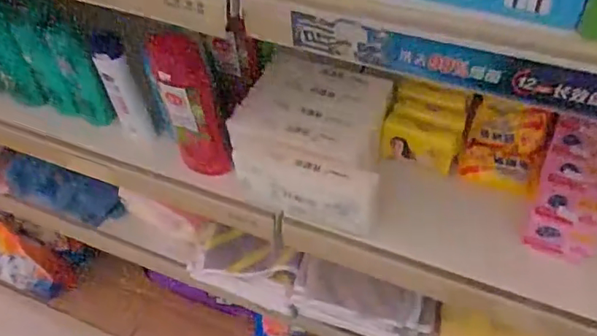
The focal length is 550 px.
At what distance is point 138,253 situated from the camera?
109.4 centimetres

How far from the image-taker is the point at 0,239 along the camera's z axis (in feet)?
4.366

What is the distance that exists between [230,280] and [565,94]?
0.699 metres

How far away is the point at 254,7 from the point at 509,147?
16.79 inches

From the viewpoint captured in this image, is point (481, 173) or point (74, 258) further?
point (74, 258)

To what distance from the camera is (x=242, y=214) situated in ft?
2.535

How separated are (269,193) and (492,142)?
0.996ft

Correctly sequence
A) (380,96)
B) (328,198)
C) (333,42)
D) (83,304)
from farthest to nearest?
(83,304)
(380,96)
(328,198)
(333,42)

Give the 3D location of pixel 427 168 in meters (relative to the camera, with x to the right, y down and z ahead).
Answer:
(0.174, 0.000, 0.746)

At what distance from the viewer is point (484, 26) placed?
40.0 cm

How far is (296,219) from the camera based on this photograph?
2.429 ft

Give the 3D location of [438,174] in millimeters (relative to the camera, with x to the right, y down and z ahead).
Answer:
(189, 9, 748)

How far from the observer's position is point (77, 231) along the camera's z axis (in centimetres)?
116.7

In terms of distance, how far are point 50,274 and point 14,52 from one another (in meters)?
0.771

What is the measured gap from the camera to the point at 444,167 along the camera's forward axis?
744 millimetres

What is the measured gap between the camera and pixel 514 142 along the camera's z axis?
2.399ft

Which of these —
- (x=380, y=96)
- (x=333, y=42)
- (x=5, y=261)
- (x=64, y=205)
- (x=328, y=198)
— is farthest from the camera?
(x=5, y=261)

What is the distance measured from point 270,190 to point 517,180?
0.325m

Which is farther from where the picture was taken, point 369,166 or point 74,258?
point 74,258

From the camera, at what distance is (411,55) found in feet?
1.399

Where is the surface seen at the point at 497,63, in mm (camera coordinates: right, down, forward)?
(145, -76, 404)

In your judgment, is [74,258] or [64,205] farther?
[74,258]

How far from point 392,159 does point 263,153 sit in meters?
0.174
